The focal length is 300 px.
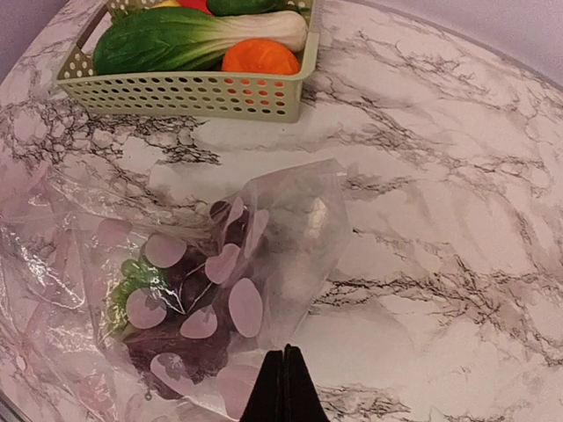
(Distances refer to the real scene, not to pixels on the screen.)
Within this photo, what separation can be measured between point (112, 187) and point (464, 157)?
39.5 centimetres

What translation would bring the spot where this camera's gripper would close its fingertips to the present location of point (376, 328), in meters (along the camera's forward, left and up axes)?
(0.153, -0.089, -0.056)

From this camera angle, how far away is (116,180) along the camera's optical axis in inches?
12.10

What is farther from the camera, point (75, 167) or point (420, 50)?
point (420, 50)

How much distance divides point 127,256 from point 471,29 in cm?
56.9

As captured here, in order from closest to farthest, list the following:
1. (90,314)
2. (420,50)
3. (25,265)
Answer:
(90,314)
(25,265)
(420,50)

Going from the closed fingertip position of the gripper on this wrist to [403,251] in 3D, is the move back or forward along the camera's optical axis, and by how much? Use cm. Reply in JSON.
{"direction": "forward", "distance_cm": 17.2}

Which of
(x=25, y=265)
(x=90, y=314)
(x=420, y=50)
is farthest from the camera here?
(x=420, y=50)

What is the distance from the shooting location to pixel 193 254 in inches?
9.36

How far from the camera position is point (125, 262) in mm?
260

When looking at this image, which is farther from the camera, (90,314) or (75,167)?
(75,167)

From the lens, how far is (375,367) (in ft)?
0.775

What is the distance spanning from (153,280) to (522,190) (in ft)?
1.324

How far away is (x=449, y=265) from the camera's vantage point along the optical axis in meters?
0.258

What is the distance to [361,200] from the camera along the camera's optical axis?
28.3cm

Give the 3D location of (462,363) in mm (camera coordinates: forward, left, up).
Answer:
(228, -181, -149)

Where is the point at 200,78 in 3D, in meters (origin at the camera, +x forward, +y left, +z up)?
(0.253, 0.068, 0.118)

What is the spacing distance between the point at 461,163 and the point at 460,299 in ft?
0.481

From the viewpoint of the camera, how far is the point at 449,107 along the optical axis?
12.25 inches

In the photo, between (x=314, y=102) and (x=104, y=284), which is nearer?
(x=104, y=284)

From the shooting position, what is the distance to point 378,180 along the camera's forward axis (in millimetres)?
288

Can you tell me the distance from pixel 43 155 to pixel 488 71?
63.8 cm

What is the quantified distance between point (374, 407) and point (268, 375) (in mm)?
221

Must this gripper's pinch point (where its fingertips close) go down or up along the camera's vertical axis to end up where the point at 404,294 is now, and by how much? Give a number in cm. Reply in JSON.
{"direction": "down", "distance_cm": 2.8}

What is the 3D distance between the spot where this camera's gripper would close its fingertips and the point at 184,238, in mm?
198

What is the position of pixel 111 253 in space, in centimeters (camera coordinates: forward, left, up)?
(27.1, 16.3, -4.5)

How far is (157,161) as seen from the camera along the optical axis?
0.311 metres
